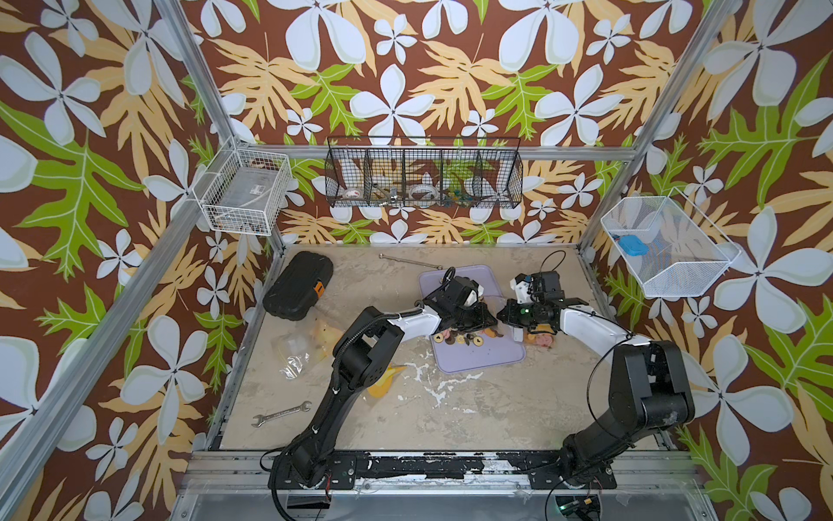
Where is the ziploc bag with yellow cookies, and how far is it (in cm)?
(292, 352), 95.3 cm
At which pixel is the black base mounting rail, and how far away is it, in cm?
(544, 469), 75.5 cm
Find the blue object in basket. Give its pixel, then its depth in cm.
(631, 245), 86.5 cm
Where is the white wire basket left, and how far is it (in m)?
(243, 191), 0.870 m
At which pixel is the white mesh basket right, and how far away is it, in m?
(687, 254), 0.786 m
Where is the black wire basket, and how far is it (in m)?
(469, 172), 0.988 m
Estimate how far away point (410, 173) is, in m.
0.989
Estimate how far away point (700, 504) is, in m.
0.719
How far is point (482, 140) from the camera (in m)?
0.941
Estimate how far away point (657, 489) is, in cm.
74.6
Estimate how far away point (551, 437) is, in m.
0.813
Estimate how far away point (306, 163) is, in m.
0.998
